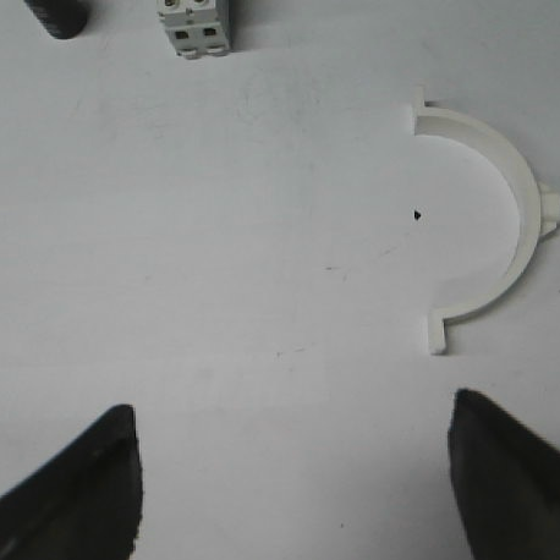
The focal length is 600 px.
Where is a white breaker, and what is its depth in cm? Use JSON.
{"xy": [196, 23], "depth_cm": 36.3}
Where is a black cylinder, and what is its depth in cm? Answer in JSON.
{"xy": [54, 18], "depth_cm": 38.9}
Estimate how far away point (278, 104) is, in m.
0.377
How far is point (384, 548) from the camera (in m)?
0.301
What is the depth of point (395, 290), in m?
0.336
